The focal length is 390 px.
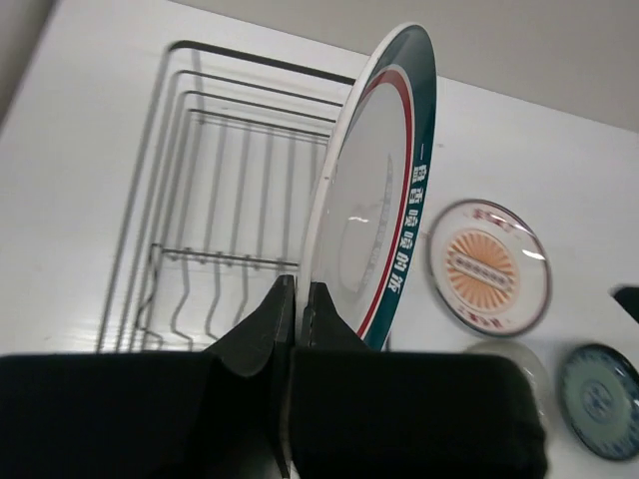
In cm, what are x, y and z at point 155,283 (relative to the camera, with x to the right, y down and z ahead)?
(-18.3, 4.5, 43.5)

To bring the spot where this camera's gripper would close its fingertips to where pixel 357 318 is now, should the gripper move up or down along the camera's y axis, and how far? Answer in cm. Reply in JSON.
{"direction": "down", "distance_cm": 2.8}

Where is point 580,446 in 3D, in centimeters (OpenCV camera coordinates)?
(34.2, 26.6, 50.8)

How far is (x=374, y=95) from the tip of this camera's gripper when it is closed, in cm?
9.5

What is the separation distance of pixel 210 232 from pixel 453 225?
0.34 metres

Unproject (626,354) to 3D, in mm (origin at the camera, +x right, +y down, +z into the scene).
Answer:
(457, 166, 577)

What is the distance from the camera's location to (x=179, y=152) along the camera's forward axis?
493 mm

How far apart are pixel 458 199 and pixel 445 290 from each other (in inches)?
5.92

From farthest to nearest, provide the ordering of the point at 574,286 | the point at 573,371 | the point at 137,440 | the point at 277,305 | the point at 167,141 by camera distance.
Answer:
the point at 574,286 > the point at 573,371 > the point at 167,141 > the point at 277,305 > the point at 137,440

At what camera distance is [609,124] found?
0.75 metres

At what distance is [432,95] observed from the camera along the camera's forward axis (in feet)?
0.70

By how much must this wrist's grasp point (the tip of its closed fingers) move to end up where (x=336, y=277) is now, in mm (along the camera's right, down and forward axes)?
(15, 1, 56)

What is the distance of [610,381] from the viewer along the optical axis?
0.55 m

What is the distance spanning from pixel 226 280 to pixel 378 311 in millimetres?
256

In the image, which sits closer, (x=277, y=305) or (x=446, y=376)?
(x=446, y=376)

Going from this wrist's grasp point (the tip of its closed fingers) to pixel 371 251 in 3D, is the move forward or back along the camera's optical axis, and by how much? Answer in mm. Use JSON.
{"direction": "forward", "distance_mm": 90}

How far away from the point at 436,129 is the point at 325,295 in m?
0.57

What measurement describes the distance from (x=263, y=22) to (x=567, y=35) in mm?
457

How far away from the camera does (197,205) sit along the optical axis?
478 mm

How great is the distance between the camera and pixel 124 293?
423 mm

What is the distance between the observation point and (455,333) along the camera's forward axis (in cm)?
51.5

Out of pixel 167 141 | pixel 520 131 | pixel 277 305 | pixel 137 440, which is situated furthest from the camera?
pixel 520 131

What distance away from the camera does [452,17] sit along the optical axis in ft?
1.85

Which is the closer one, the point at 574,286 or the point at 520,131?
the point at 574,286

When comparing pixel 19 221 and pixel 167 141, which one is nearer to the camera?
pixel 19 221

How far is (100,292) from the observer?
0.42m

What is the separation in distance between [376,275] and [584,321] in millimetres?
496
